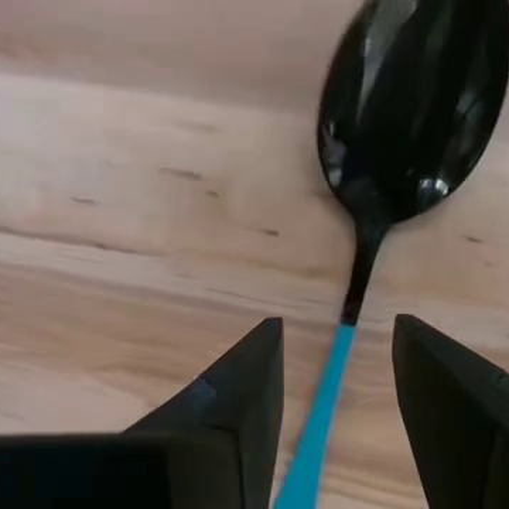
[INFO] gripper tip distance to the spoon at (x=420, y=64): 0.065 meters
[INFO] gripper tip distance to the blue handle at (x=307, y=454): 0.064 meters
